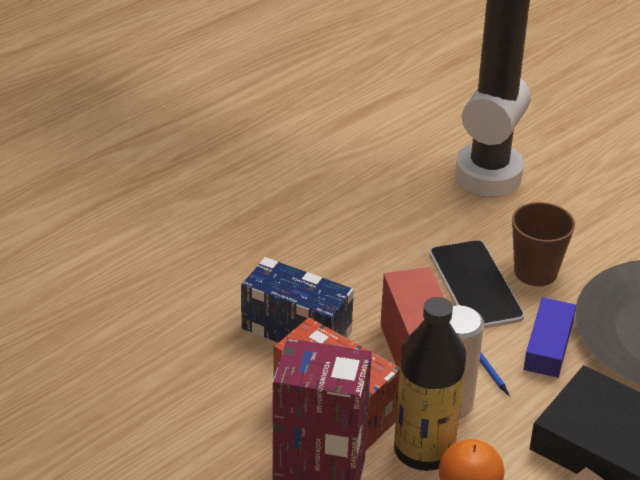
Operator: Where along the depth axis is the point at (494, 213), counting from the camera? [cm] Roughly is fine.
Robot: 197 cm
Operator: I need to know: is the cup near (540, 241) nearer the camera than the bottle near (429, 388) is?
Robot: No
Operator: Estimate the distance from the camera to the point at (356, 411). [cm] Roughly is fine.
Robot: 147 cm
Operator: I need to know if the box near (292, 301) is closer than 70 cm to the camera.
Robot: No
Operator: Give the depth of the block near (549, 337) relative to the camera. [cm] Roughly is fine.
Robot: 173 cm
